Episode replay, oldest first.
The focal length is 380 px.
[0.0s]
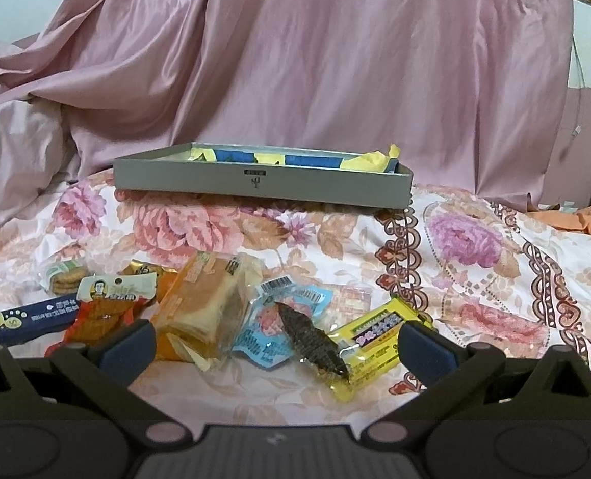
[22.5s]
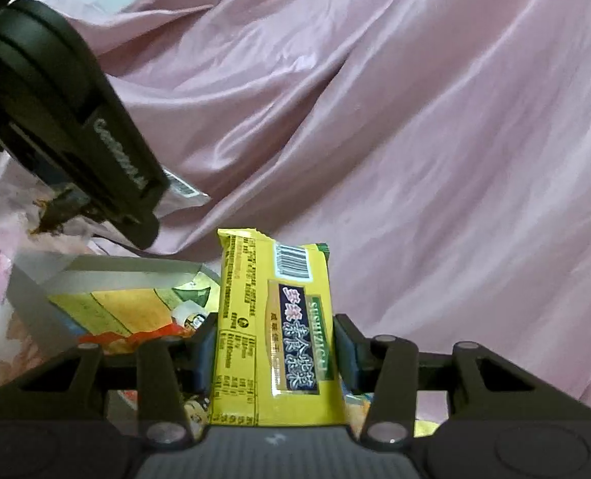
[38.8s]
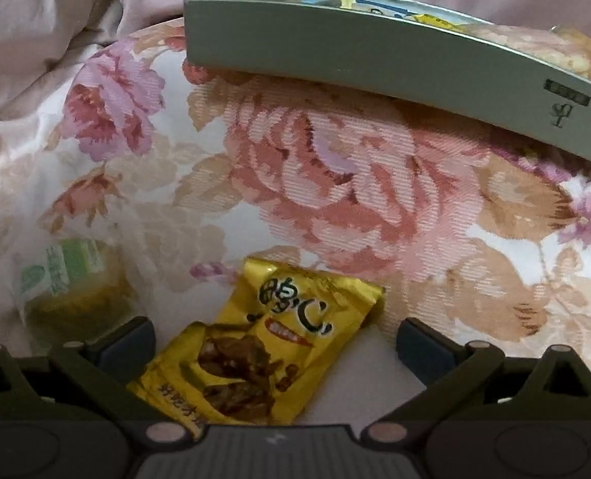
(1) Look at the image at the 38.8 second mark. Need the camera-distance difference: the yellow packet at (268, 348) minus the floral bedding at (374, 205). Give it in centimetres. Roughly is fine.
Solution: -5 cm
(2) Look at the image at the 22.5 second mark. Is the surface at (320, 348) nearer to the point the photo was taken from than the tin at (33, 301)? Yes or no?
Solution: yes
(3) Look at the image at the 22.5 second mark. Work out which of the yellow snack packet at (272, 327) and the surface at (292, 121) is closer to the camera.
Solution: the yellow snack packet at (272, 327)
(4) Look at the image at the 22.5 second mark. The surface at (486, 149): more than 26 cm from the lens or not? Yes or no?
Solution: yes
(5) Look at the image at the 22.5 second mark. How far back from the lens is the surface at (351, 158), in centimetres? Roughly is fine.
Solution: 50 cm
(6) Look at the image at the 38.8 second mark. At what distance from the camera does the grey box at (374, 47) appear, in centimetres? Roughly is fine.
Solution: 14 cm
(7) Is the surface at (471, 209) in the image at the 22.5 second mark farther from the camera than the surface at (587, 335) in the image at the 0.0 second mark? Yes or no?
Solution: yes
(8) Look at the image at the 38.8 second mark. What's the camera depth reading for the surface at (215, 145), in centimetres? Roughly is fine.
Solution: 21 cm
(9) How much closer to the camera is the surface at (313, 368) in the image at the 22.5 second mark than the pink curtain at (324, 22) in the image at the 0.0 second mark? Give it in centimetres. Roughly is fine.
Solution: 50 cm
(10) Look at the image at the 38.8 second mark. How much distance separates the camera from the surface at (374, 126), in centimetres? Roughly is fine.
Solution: 18 cm
